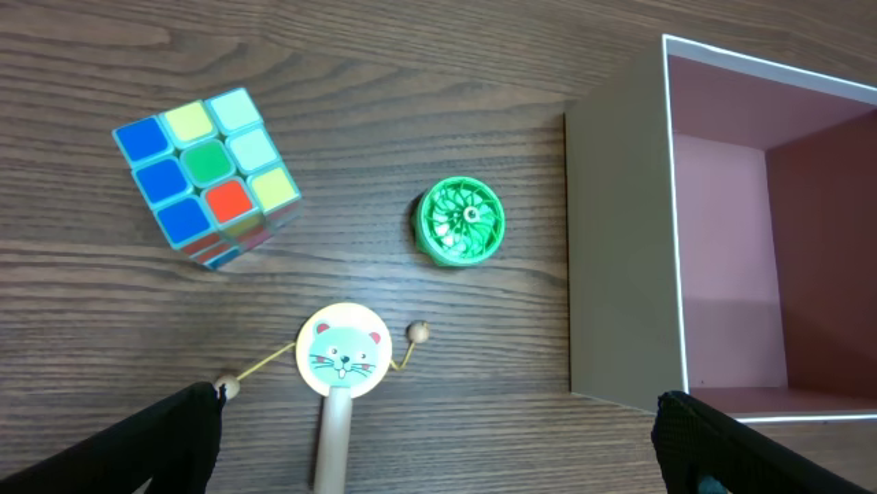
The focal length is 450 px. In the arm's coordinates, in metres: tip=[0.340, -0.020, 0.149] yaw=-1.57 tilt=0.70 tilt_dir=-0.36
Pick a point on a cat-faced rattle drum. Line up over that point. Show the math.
Cat-faced rattle drum: pixel (344, 356)
Where the gripper would land: (356, 361)
Error right in the picture: about -0.006 m
Error up in the picture: about 0.002 m
Picture right, in the arm's axes = (cos(yaw), sin(yaw)) = (cos(-1.57), sin(-1.57)) = (0.001, -1.000)
Picture up, in the arm's axes = (-sin(yaw), cos(yaw)) = (1.000, 0.001)
Move = error right * picture right + error up * picture up = -0.006 * (0.001, -1.000) + 0.002 * (1.000, 0.001) = (0.002, 0.006) m
Goal = tip + move = (0.340, -0.020) + (0.002, 0.006) = (0.342, -0.014) m
Length of the move = sqrt(0.002^2 + 0.006^2) = 0.006 m
Lined up to begin with (within 0.02 m)? 0.006 < 0.02, so yes
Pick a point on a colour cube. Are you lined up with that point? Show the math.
Colour cube: pixel (210, 176)
Where the gripper would land: (356, 361)
Error right in the picture: about -0.070 m
Error up in the picture: about 0.078 m
Picture right, in the arm's axes = (cos(yaw), sin(yaw)) = (cos(-1.57), sin(-1.57)) = (0.001, -1.000)
Picture up, in the arm's axes = (-sin(yaw), cos(yaw)) = (1.000, 0.001)
Move = error right * picture right + error up * picture up = -0.070 * (0.001, -1.000) + 0.078 * (1.000, 0.001) = (0.078, 0.070) m
Goal = tip + move = (0.340, -0.020) + (0.078, 0.070) = (0.418, 0.050) m
Length of the move = sqrt(0.078^2 + 0.070^2) = 0.105 m
Lined up (within 0.02 m)? 0.105 >= 0.02, so no
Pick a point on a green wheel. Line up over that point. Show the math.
Green wheel: pixel (462, 221)
Where the gripper would land: (356, 361)
Error right in the picture: about 0.054 m
Error up in the picture: about 0.077 m
Picture right, in the arm's axes = (cos(yaw), sin(yaw)) = (cos(-1.57), sin(-1.57)) = (0.001, -1.000)
Picture up, in the arm's axes = (-sin(yaw), cos(yaw)) = (1.000, 0.001)
Move = error right * picture right + error up * picture up = 0.054 * (0.001, -1.000) + 0.077 * (1.000, 0.001) = (0.077, -0.054) m
Goal = tip + move = (0.340, -0.020) + (0.077, -0.054) = (0.417, -0.074) m
Length of the move = sqrt(0.077^2 + (-0.054)^2) = 0.094 m
Lined up to begin with (within 0.02 m)? 0.094 >= 0.02, so no
